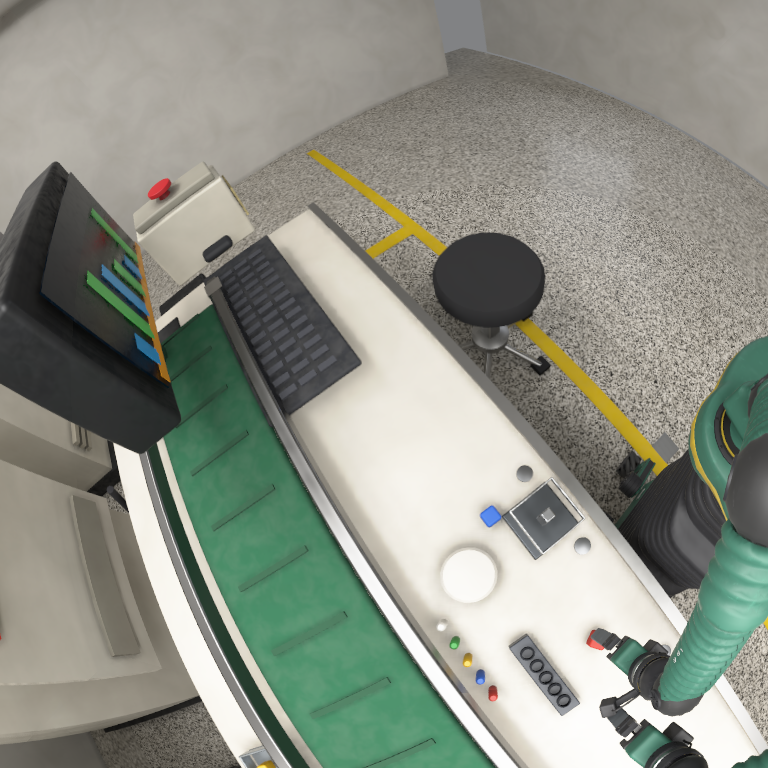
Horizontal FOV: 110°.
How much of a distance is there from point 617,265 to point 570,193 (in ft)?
2.26

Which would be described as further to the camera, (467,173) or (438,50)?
(438,50)

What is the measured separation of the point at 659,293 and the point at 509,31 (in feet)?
12.50

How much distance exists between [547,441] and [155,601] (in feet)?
6.77

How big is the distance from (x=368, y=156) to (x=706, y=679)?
3.54 m

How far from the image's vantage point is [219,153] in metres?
2.98

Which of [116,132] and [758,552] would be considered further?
[116,132]

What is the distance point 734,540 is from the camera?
20.6 cm

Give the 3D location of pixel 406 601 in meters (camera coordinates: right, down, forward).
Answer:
(0.051, 0.492, 0.808)

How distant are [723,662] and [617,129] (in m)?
3.77

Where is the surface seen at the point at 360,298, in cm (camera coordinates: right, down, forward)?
(-7.3, -26.4, 120.9)

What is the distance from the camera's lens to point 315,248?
53.76 inches

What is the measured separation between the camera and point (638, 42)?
2.08 m

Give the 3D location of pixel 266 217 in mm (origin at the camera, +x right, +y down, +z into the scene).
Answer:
(-939, -1330, 2900)

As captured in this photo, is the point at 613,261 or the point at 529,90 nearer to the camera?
the point at 613,261

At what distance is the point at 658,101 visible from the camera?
2.40 m

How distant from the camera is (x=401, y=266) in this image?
231.4 cm

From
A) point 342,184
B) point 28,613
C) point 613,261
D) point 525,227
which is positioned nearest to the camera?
point 28,613

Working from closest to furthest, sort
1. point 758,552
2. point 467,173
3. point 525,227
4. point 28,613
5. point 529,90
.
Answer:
point 758,552, point 28,613, point 525,227, point 467,173, point 529,90

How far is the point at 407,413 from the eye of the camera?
3.310 feet

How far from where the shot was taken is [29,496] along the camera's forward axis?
1014mm

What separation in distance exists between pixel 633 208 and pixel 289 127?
3029 millimetres

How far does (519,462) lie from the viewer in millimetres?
886
